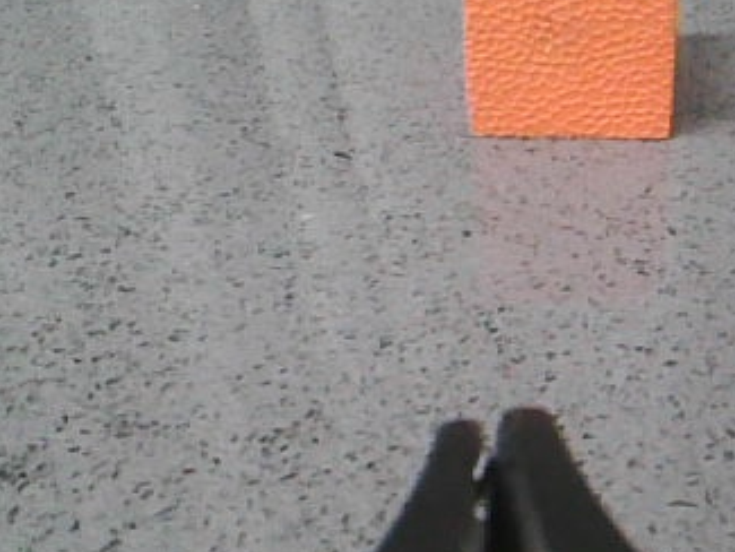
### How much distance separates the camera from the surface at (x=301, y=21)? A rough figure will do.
16 inches

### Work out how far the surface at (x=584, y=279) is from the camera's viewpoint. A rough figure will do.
10 inches

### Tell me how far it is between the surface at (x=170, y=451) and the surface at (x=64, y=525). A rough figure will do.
1 inch

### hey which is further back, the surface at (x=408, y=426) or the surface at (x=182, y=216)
the surface at (x=182, y=216)

